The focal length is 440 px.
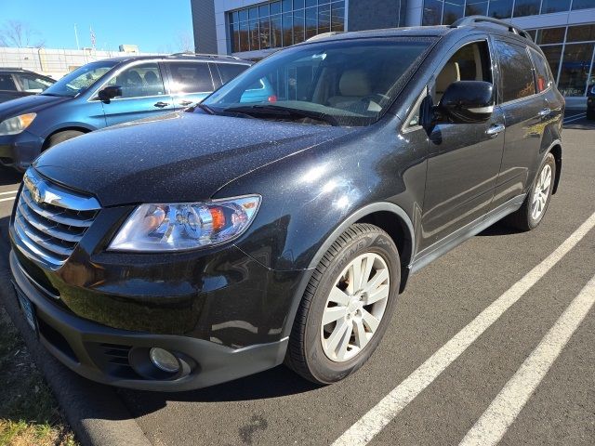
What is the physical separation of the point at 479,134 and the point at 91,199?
2.44m

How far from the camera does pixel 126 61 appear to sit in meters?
6.51

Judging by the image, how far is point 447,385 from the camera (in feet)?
7.49

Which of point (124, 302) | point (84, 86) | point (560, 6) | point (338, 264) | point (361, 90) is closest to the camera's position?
point (124, 302)

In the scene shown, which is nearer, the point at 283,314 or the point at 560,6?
the point at 283,314

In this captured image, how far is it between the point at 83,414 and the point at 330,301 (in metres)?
1.27

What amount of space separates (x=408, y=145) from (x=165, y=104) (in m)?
5.12

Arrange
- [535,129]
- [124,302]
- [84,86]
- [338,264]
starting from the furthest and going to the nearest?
[84,86] > [535,129] > [338,264] > [124,302]

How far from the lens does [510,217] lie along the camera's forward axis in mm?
4391

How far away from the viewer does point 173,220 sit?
5.62ft

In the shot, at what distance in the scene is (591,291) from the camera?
3246mm

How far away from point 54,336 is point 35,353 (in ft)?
2.08

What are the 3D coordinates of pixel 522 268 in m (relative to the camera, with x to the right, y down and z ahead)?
(1.88, 0.38, 3.64)

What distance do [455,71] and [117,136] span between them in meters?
2.29

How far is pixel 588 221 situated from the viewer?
481cm

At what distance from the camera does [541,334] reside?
2.72 meters

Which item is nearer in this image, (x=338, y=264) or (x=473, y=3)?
(x=338, y=264)

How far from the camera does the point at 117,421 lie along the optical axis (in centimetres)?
202

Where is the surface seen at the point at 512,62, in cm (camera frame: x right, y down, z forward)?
(178, -133, 361)

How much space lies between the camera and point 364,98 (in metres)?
2.63

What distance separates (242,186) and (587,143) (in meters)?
11.6

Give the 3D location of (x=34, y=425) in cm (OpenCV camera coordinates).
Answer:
(-120, 93, 200)

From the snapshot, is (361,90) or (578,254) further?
(578,254)
